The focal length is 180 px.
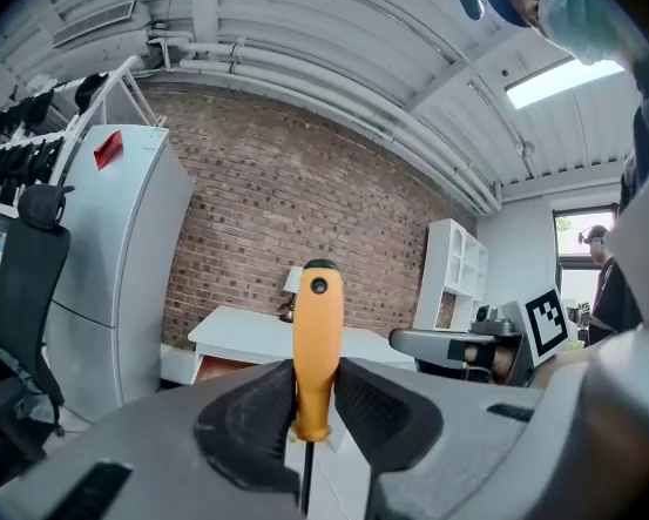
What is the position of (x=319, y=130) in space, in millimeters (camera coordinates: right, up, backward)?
(-27, 1180, -1437)

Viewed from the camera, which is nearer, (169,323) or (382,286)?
(169,323)

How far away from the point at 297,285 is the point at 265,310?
1.049 feet

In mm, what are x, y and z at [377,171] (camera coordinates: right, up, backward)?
(523, 868, -1642)

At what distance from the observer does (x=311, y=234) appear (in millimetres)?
1362

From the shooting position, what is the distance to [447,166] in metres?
1.667

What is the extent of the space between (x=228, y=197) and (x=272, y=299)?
2.668 ft

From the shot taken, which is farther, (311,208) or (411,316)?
(411,316)

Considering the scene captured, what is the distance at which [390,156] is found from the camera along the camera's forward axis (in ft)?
5.665

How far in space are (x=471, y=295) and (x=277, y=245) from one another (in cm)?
214.2

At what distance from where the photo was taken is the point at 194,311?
1015mm

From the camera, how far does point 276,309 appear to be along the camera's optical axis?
1.234m

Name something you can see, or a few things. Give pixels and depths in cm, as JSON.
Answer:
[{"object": "screwdriver", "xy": [317, 350], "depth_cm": 8.1}]

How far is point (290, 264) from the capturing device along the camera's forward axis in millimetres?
1291

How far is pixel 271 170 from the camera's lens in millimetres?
1265

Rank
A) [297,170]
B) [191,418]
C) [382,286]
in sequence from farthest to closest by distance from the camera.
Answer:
1. [382,286]
2. [297,170]
3. [191,418]

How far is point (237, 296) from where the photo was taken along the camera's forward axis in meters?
1.137

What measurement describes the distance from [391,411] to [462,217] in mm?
3022
